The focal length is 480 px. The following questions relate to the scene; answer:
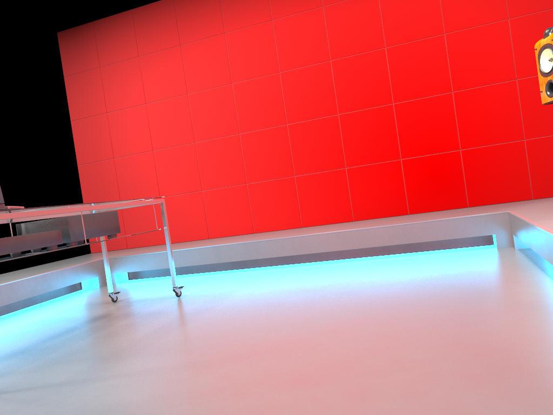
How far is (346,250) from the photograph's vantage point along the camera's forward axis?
3.88 meters

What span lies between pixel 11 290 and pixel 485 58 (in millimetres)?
4131

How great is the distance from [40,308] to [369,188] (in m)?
2.90

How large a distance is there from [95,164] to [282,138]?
7.17 ft

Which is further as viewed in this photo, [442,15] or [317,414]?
[442,15]

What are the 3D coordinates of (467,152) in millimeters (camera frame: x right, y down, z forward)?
(1634, -469, 4099)

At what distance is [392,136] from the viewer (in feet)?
14.1

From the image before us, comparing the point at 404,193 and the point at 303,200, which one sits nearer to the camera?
the point at 404,193

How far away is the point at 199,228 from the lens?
195 inches

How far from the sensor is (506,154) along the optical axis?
4006 mm

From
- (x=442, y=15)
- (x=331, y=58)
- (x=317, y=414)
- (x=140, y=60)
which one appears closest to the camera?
(x=317, y=414)

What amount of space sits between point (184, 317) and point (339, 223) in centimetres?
214

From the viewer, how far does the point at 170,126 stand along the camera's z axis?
498 cm

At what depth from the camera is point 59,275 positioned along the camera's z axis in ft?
12.7

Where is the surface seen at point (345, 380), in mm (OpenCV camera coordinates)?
(209, 522, 1443)

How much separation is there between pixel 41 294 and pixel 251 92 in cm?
260

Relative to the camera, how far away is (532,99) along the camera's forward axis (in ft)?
12.8

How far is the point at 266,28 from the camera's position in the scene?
4587mm

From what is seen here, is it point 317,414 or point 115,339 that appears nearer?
point 317,414

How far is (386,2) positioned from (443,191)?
173 cm

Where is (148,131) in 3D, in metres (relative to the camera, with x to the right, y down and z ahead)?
(-1.36, -0.80, 5.07)

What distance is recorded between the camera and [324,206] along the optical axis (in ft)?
14.8

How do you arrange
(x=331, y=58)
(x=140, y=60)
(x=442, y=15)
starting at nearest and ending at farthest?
(x=442, y=15) → (x=331, y=58) → (x=140, y=60)
